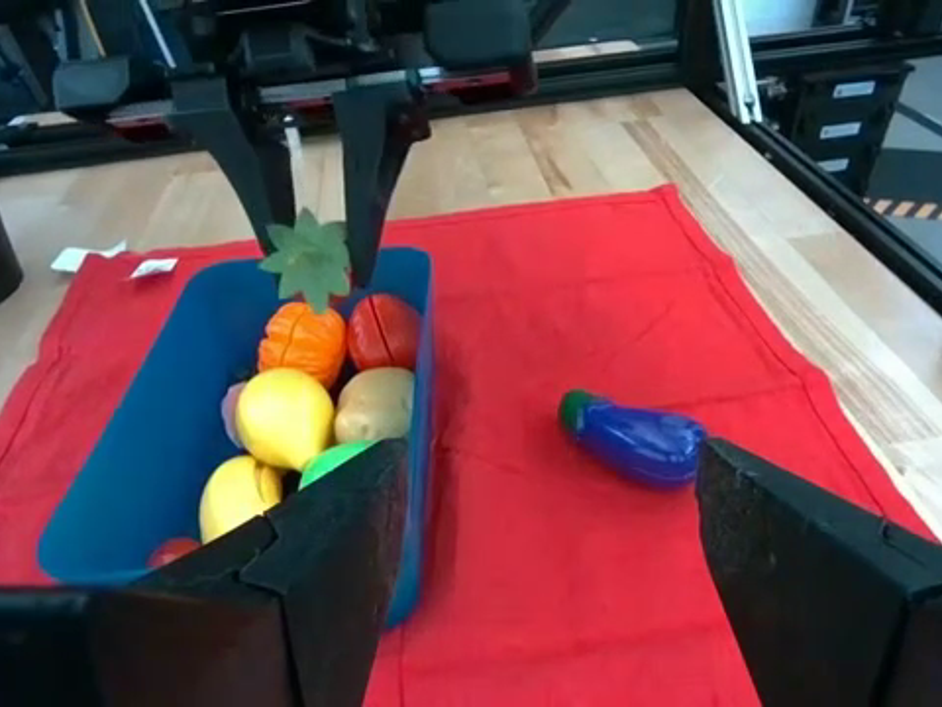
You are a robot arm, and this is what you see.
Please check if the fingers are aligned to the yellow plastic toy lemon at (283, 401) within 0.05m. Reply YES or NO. NO.
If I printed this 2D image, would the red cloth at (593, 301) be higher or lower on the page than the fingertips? Higher.
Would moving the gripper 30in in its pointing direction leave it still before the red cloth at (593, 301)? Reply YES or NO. NO.
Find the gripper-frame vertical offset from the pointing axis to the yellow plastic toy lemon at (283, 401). Down by 5.8cm.
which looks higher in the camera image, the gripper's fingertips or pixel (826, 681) The gripper's fingertips.
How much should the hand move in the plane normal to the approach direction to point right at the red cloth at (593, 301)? Right by 4.9cm; down by 4.5cm.
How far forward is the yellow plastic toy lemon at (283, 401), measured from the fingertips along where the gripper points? 16.3cm.
